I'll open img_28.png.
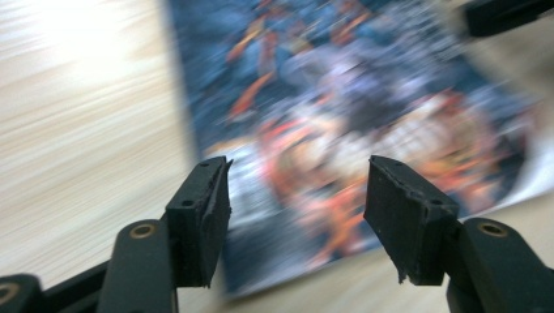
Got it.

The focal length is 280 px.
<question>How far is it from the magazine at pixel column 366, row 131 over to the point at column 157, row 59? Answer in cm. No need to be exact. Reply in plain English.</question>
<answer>Around 13 cm, point to point.</answer>
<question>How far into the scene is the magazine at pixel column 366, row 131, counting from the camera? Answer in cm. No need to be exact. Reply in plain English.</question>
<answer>Approximately 16 cm.</answer>
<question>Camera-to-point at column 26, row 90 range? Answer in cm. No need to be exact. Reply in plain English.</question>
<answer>That's 14 cm.</answer>
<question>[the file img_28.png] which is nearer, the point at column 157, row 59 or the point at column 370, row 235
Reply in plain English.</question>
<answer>The point at column 370, row 235 is closer.</answer>
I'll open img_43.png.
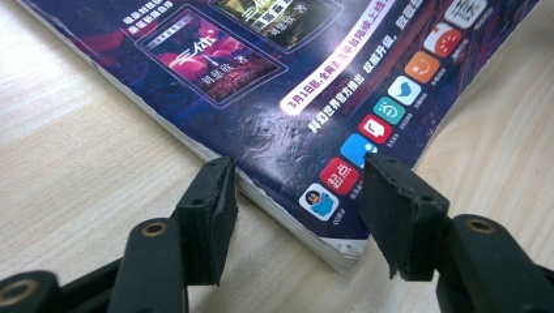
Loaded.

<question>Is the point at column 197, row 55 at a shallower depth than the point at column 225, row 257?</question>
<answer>nope</answer>
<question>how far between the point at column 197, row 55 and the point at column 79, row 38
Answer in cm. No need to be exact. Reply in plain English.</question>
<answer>Around 6 cm, point to point.</answer>
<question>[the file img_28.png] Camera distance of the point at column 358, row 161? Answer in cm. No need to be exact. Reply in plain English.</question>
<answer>The depth is 15 cm.</answer>
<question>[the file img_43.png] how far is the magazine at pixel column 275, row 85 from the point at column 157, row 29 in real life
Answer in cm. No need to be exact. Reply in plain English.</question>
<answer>6 cm</answer>
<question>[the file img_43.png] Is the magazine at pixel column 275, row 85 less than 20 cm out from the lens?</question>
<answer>yep</answer>
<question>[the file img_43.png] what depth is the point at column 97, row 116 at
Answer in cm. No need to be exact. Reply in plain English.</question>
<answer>Looks like 12 cm.</answer>
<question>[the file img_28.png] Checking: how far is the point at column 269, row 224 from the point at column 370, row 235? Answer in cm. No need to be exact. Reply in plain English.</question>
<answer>Roughly 5 cm.</answer>
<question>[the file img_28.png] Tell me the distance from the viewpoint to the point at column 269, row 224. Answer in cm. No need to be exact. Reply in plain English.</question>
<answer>I'd estimate 13 cm.</answer>
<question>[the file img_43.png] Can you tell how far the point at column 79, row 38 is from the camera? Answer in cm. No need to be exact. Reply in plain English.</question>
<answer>It's about 13 cm away.</answer>
